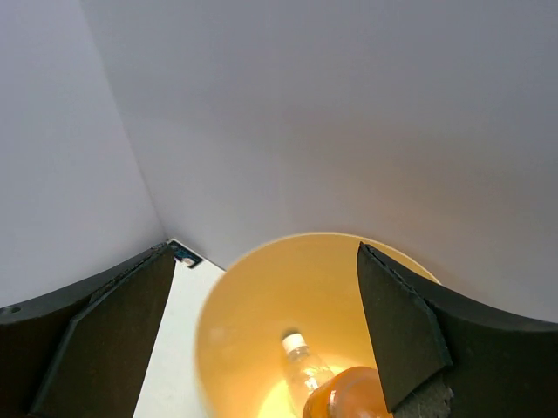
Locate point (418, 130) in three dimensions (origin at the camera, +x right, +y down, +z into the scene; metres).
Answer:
(0.118, -0.072, 0.289)

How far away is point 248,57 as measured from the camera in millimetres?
374

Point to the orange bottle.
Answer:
(357, 396)

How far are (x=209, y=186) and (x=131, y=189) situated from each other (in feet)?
0.795

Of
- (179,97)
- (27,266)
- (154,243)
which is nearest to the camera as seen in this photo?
(179,97)

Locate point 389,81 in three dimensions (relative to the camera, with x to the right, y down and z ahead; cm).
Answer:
(9.2, -11.2, 28.5)

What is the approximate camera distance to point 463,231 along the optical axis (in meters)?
0.306

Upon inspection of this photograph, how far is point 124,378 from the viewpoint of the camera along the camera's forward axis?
102 mm

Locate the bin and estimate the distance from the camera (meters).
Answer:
(253, 296), 0.385 meters

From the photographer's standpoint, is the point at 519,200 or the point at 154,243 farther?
the point at 154,243

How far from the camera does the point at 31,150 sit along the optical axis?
1.803 ft

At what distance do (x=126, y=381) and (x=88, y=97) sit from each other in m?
0.616

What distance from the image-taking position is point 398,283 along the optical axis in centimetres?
9.9

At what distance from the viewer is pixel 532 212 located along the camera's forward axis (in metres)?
0.261

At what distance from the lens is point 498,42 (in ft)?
0.738

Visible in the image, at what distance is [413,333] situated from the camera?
8.8 centimetres

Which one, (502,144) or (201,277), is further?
(201,277)

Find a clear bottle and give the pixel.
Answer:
(307, 366)

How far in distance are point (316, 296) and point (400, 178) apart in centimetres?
18.4

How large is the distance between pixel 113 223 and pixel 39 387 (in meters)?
0.703
